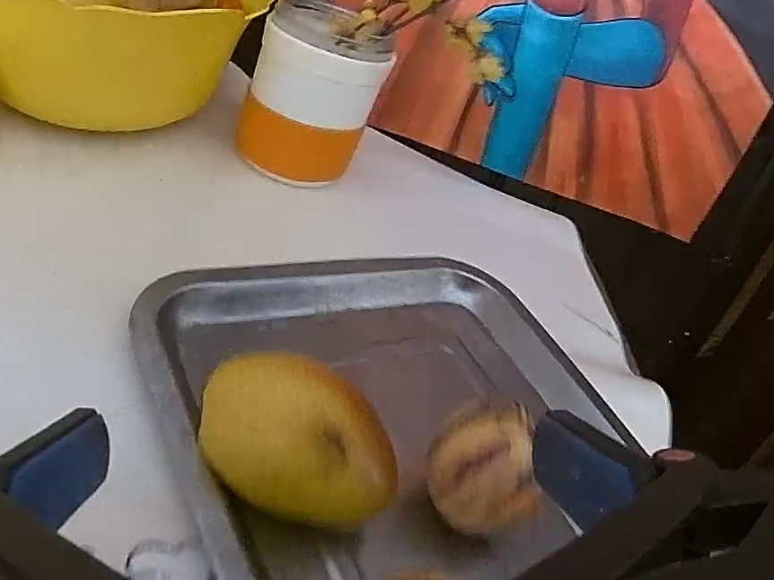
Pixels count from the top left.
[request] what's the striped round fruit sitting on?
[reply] the metal tray
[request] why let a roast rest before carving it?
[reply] Resting lets the juices settle back into the meat so fewer run out when it's cut.
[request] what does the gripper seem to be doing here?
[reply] It seems to be picking up or placing fruit at the tray.
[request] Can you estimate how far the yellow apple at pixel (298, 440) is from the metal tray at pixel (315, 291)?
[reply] My estimate is 12.5 centimeters.
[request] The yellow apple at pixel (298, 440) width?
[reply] About 6.6 centimeters, judging by the image.
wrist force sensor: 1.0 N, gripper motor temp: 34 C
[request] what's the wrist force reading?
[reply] 1.0 N
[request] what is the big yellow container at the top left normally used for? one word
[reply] holding
